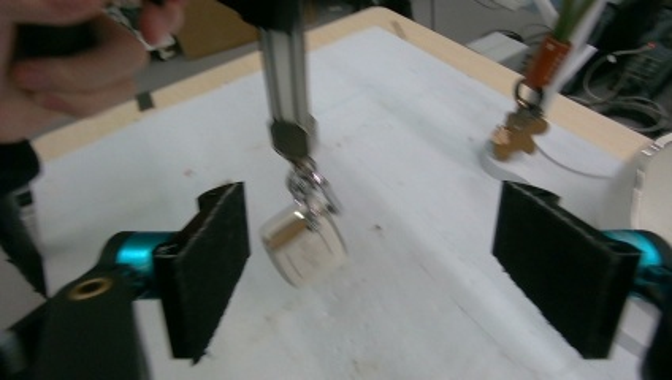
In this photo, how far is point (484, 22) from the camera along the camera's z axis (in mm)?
1906

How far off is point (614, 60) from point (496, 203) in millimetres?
1392

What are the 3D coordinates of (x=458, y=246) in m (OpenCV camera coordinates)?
(0.104, 0.048, 0.292)

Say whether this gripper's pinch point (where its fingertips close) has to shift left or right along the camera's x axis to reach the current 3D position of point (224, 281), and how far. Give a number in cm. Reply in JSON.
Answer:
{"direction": "left", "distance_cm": 3.6}

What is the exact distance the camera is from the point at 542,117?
0.931 ft

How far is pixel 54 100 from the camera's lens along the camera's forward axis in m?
0.160

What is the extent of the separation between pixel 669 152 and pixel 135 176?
462 millimetres

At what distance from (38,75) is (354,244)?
0.757 feet

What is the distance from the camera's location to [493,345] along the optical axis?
0.241 m

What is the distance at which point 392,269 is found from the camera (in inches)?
11.10

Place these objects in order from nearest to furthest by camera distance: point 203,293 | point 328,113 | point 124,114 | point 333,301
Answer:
point 203,293 → point 333,301 → point 328,113 → point 124,114

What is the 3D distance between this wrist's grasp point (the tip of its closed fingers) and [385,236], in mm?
196

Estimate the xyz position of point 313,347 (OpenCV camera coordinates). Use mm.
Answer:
(-16, 114, 247)

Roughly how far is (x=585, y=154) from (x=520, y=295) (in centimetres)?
18.9

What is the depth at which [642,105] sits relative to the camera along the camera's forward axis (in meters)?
1.297

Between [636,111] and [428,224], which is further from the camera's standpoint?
[636,111]

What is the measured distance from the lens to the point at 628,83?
133.2 cm

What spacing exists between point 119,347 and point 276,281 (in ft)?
0.785

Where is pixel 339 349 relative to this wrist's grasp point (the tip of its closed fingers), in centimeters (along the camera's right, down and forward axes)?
(-0.6, 10.8, 13.3)

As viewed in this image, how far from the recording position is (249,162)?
371 millimetres

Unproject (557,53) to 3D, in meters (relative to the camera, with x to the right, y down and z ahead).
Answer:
(0.154, -0.095, 0.238)

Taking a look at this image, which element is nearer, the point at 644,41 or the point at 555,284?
the point at 555,284

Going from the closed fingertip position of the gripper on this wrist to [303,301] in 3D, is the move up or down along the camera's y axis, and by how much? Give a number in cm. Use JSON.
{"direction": "down", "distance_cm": 8.1}

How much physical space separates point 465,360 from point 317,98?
0.328 m

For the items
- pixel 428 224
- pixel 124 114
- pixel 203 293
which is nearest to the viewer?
pixel 203 293

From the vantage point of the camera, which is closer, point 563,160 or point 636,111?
point 563,160

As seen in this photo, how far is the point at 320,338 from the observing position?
0.251 m
